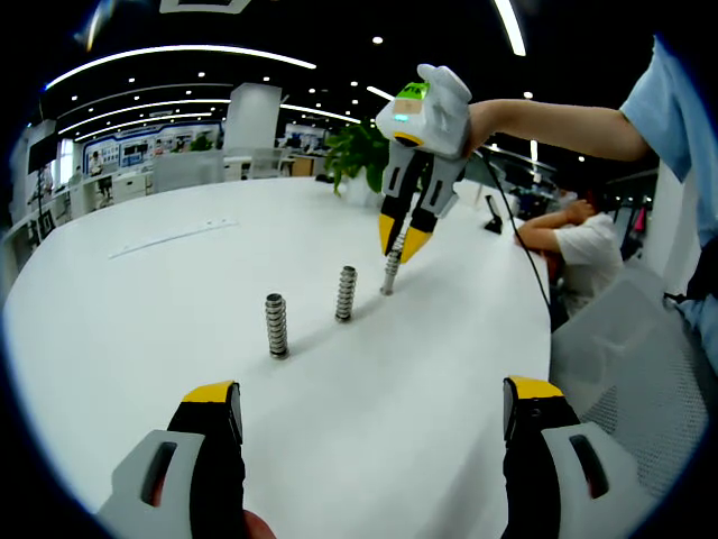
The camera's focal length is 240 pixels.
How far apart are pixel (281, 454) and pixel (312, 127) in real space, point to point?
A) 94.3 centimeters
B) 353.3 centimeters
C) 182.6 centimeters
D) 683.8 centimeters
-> D) 683.8 centimeters
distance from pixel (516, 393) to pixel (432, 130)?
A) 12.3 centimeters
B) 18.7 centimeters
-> B) 18.7 centimeters
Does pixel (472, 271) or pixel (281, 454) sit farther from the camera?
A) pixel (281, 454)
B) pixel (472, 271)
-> B) pixel (472, 271)
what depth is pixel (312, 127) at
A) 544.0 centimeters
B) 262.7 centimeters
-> A) 544.0 centimeters
